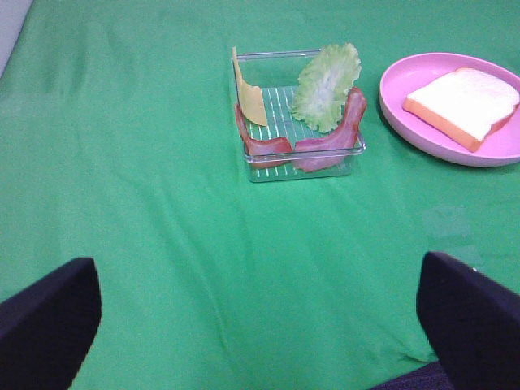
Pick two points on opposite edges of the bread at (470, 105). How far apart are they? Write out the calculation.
Real size ≈ 10.5 cm
Edges: (431, 81), (502, 125)
Apparent size = √((502 - 431)² + (125 - 81)²) = 84 px
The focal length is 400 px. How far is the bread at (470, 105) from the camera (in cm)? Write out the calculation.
Distance = focal length × real size / apparent size = 400 × 10.5 / 84 = 50.0 cm
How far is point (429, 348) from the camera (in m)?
0.350
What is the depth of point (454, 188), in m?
0.465
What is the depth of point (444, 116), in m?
0.502
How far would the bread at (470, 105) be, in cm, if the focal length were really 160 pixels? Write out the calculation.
Distance = focal length × real size / apparent size = 160 × 10.5 / 84 = 20.0 cm
